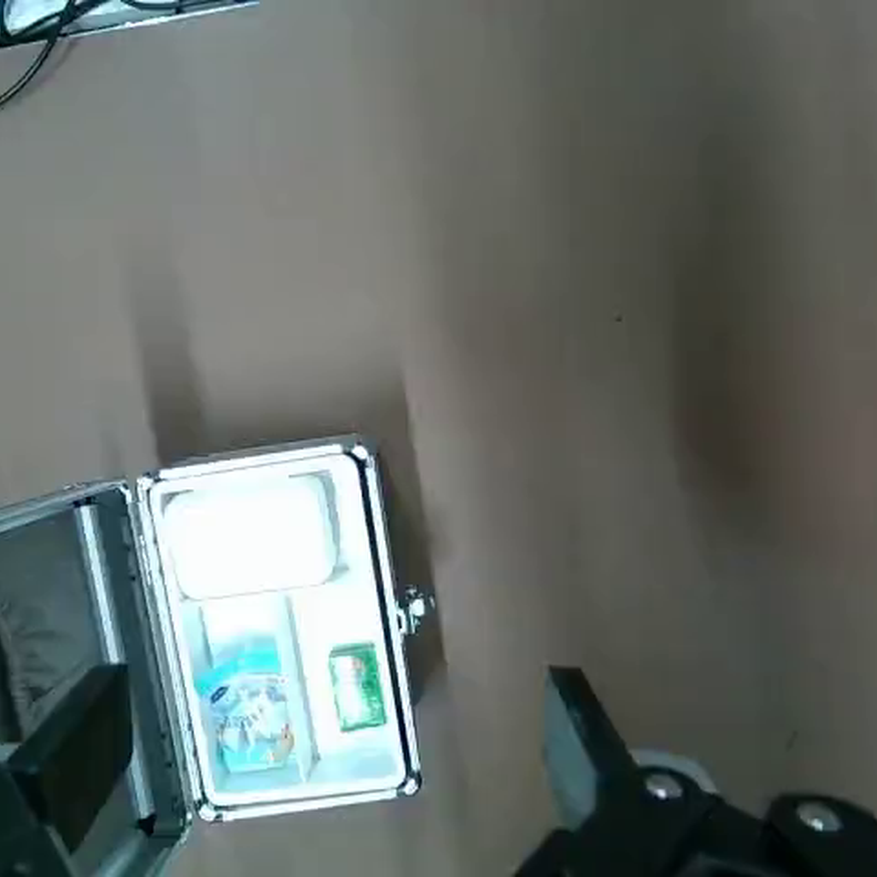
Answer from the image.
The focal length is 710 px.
fingertips to the metal case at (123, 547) (m): 0.365
